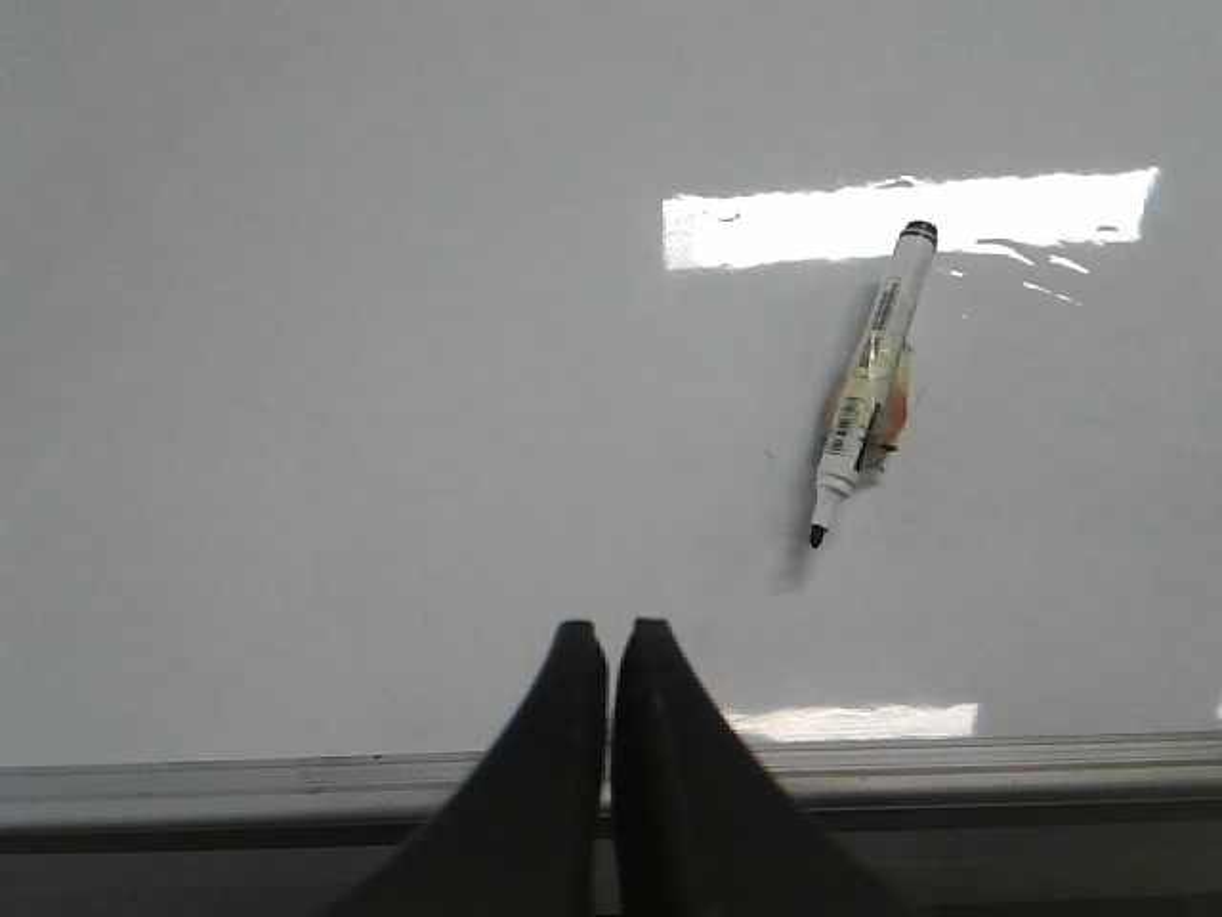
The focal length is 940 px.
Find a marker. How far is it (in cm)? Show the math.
Position in the image: (867, 386)
Opposite edges: (842, 379), (904, 392)
Size in the image = sqrt((904 - 842)^2 + (392 - 379)^2) = 63 px
Physical size: about 2.5 cm
Depth = focal length * physical size / size in the image = 940 * 2.5 / 63 = 37.3 cm
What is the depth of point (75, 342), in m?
0.368
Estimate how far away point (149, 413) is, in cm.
35.8
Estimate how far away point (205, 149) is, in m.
0.401
